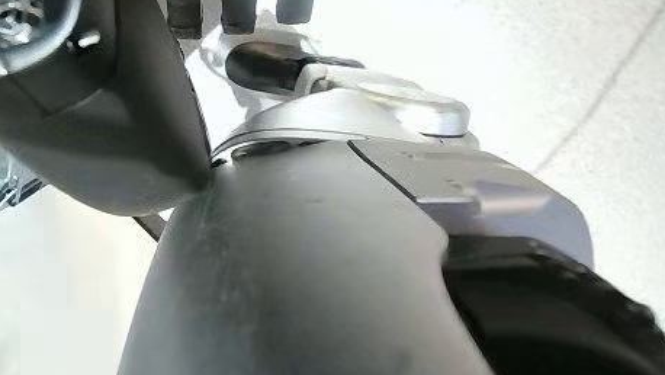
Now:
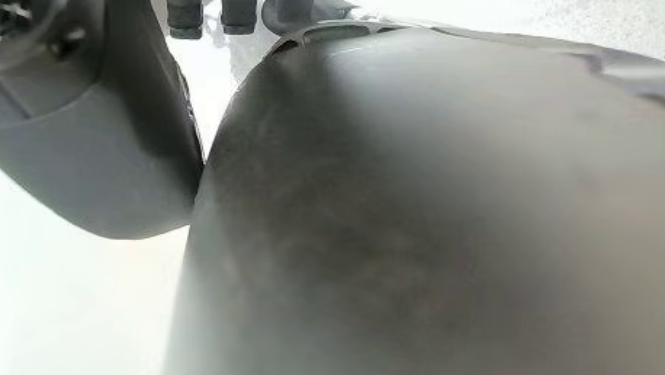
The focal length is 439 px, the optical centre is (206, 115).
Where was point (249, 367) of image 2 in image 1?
out of view
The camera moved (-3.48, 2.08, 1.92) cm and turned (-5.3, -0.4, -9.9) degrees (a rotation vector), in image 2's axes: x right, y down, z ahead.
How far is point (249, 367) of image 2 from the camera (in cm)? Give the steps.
Same point in image 1: out of view, so can't triangulate
Estimated depth ≈ 5.6 cm
